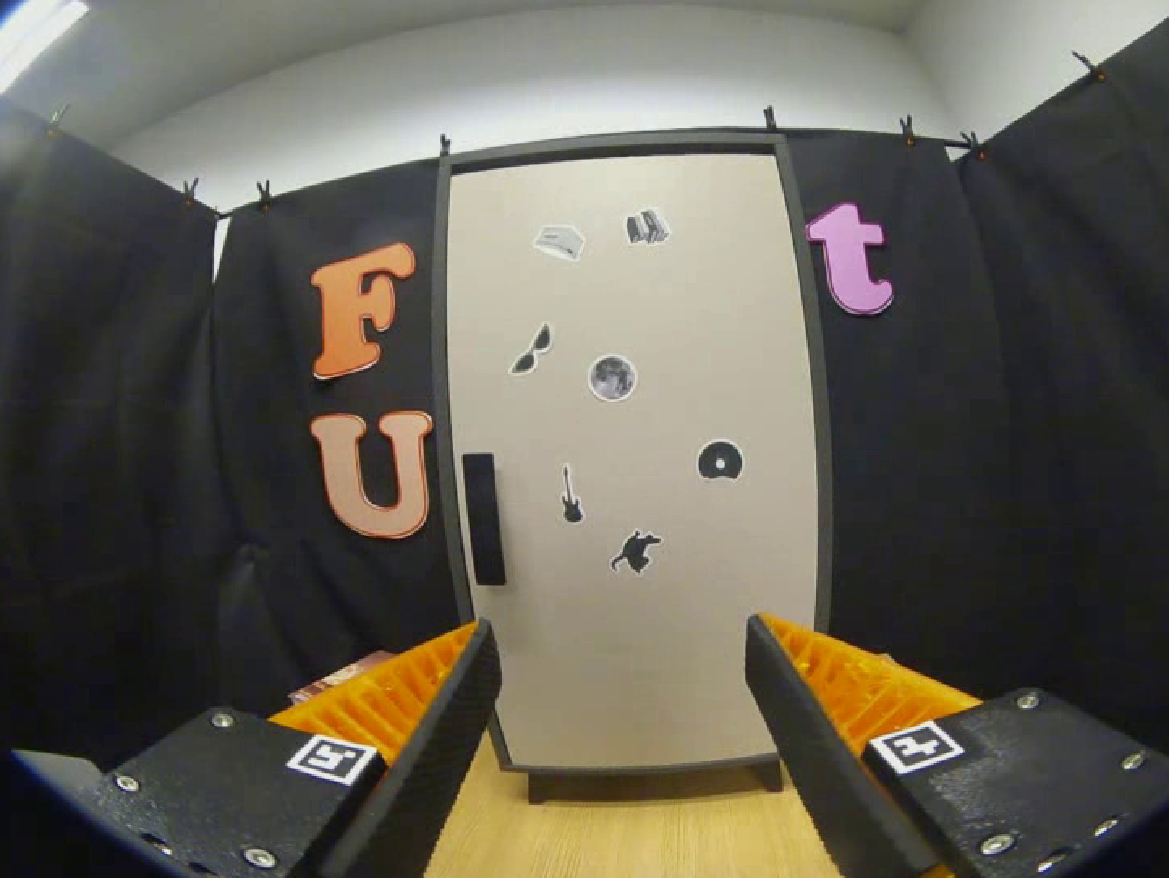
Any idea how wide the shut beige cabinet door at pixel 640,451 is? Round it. roughly 36 cm
